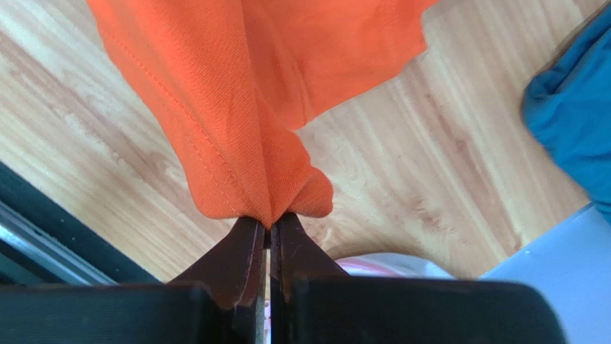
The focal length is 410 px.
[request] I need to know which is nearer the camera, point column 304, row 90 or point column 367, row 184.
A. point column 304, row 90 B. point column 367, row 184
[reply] A.
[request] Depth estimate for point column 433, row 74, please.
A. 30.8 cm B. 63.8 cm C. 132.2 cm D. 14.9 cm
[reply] A.
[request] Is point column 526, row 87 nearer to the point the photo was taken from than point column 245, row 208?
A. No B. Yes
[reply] A.
